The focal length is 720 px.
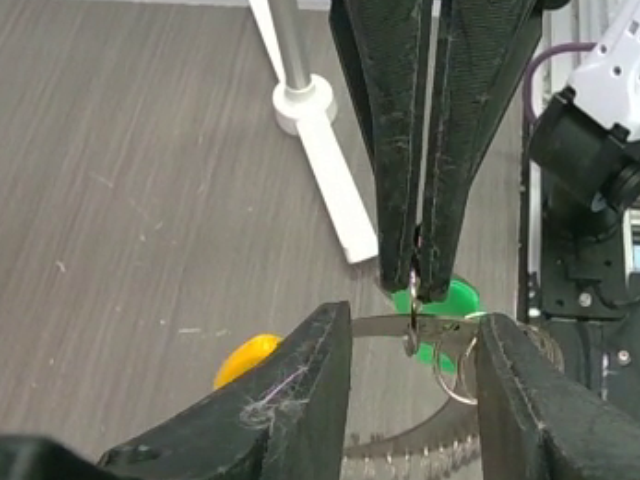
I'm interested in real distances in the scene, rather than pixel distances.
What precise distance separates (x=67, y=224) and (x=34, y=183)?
0.202 feet

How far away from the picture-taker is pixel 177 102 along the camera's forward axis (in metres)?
0.74

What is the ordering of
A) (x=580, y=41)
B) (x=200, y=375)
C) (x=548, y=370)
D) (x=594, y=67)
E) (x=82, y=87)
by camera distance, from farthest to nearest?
(x=82, y=87)
(x=580, y=41)
(x=200, y=375)
(x=594, y=67)
(x=548, y=370)

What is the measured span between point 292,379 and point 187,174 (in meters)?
0.60

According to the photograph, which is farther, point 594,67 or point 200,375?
point 200,375

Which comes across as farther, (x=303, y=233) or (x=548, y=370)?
(x=303, y=233)

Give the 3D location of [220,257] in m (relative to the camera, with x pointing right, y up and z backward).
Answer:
(-0.083, -0.015, -0.638)

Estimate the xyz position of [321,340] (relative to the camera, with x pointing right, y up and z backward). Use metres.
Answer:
(0.001, -0.016, -0.119)

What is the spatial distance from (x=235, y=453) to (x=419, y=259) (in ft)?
0.27

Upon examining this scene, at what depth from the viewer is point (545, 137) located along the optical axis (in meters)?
0.51

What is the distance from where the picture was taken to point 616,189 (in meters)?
0.49

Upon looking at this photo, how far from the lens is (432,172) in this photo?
139 millimetres

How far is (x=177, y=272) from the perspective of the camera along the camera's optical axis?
0.64 metres

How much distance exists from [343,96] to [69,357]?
33.9 centimetres

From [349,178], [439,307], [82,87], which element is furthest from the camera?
[82,87]

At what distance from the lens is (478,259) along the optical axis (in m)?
0.60

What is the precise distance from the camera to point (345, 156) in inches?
26.53

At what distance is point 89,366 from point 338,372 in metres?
0.52

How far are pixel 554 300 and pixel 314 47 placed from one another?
0.37 metres

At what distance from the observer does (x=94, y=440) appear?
0.57 m

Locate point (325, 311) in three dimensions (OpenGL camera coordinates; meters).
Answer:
(0.001, -0.013, -0.138)

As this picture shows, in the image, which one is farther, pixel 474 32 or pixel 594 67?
pixel 594 67

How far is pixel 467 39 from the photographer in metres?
0.13
